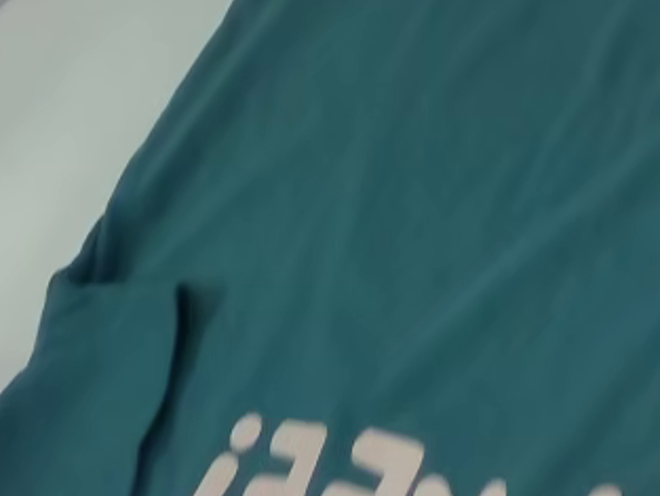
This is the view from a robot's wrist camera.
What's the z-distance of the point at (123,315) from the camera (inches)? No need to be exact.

Roughly 21 in

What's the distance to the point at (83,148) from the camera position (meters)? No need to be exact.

Roughly 0.70 m

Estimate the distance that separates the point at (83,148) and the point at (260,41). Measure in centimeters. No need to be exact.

Roughly 15 cm

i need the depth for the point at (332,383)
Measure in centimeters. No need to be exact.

Roughly 44 cm

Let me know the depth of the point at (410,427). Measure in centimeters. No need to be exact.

Roughly 40 cm

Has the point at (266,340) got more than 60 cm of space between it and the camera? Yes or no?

No

